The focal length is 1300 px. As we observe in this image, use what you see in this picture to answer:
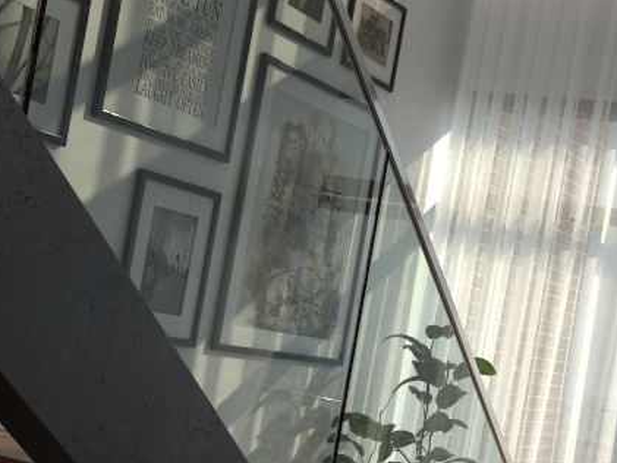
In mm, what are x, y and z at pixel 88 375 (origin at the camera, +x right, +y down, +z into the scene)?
(-326, 217, 1967)

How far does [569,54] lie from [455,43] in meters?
0.54

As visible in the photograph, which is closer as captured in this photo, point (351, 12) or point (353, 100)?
point (353, 100)

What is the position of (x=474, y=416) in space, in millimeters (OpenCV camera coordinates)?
(429, 480, 3329)

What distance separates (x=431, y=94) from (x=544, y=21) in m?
0.55

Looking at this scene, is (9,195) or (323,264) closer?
(9,195)

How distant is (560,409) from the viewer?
513 cm

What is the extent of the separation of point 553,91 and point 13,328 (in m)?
3.77

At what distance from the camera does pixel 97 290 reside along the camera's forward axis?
1.96m

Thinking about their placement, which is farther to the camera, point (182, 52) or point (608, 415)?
point (608, 415)

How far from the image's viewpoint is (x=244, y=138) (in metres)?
2.32

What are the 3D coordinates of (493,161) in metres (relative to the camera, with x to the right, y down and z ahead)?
(0.76, -0.29, 5.35)

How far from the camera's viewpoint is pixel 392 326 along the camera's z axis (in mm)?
2877

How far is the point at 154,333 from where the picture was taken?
2.09 metres

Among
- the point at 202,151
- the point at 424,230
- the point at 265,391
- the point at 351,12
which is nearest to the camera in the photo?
the point at 202,151

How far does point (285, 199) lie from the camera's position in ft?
8.04

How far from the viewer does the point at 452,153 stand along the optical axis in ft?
17.8

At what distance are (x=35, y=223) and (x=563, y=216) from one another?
3.71 metres

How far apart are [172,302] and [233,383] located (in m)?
0.25

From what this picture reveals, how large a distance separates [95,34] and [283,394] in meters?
0.85

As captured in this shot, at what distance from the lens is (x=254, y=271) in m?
2.39

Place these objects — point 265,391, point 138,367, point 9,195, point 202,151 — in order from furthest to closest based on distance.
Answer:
point 265,391 → point 202,151 → point 138,367 → point 9,195

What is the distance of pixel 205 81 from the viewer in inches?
87.0
